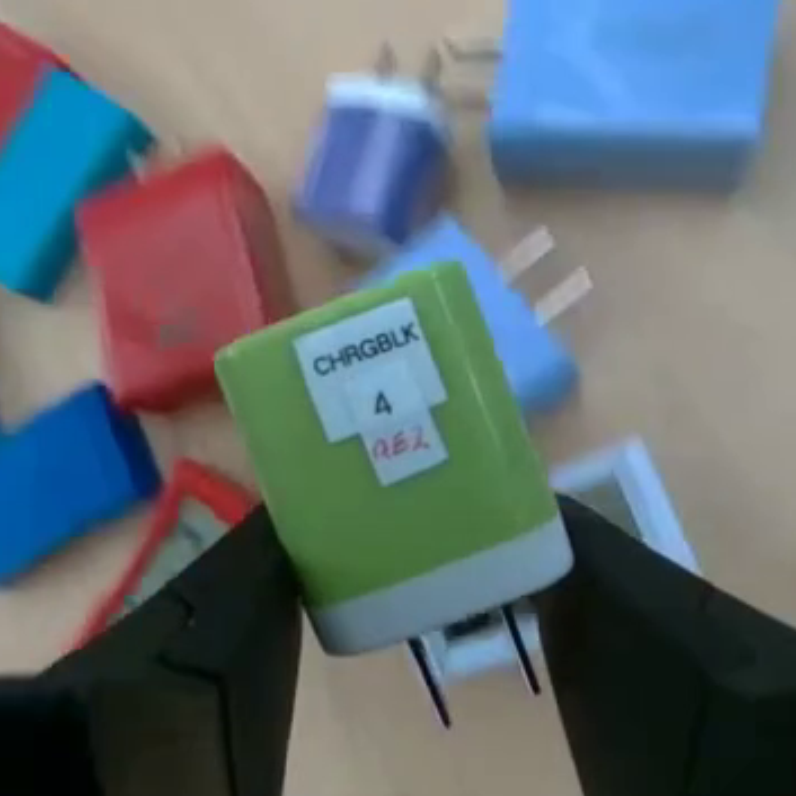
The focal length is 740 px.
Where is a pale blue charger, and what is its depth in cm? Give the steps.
Location: (632, 80)
Endpoints: (493, 88), (766, 96)
Size in pixels = sqrt((766 - 493)**2 + (96 - 88)**2) = 273 px
Physical size ~ 5.5 cm
Depth = focal length * physical size / size in pixels = 740 * 5.5 / 273 = 14.9 cm
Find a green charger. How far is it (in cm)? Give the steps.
Location: (366, 391)
Endpoints: (334, 299), (456, 620)
Size in pixels = sqrt((456 - 334)**2 + (620 - 299)**2) = 343 px
Physical size ~ 3.7 cm
Depth = focal length * physical size / size in pixels = 740 * 3.7 / 343 = 8.0 cm
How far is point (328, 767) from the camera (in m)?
0.174
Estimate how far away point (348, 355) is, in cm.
7.9
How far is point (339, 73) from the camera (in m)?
0.205
